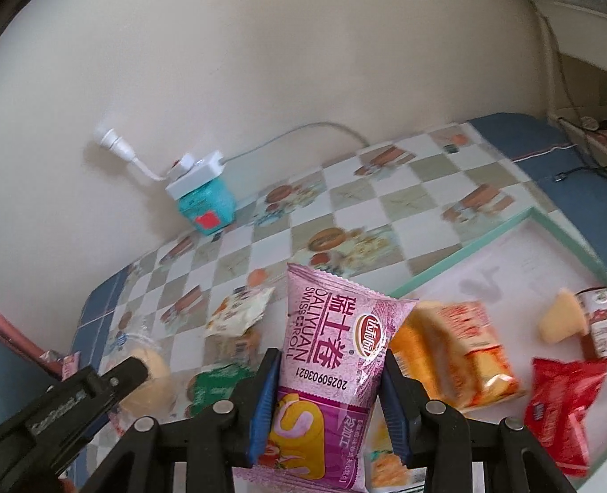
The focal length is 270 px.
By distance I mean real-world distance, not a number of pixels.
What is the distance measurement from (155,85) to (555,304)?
1.969 ft

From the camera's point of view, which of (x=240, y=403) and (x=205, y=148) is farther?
(x=205, y=148)

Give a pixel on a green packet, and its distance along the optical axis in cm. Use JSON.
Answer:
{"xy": [214, 379], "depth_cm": 24.6}

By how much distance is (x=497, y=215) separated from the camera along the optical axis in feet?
0.860

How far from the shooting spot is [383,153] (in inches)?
17.00

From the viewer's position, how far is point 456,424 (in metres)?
0.056

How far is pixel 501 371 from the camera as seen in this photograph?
0.437 ft

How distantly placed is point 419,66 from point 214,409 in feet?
1.732

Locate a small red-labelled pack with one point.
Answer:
(601,321)

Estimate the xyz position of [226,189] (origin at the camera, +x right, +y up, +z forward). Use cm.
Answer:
(-14.7, 11.1, 50.5)

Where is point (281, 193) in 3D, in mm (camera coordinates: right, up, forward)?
(-40, 94, 482)

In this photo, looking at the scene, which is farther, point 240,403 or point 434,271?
point 434,271

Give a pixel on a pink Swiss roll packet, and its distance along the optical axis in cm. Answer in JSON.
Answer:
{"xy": [334, 357], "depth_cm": 9.5}

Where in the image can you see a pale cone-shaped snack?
(561, 321)

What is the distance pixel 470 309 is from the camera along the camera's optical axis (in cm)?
18.0

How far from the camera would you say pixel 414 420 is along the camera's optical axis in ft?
0.204

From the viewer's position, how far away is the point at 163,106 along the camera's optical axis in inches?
15.31

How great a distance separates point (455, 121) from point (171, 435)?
590 millimetres

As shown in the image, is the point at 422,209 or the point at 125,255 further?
the point at 125,255

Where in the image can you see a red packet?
(561,397)

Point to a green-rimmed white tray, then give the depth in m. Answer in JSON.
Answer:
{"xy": [471, 249], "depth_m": 0.224}

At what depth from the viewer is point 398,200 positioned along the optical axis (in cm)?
34.6

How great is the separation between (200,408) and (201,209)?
12.94 inches
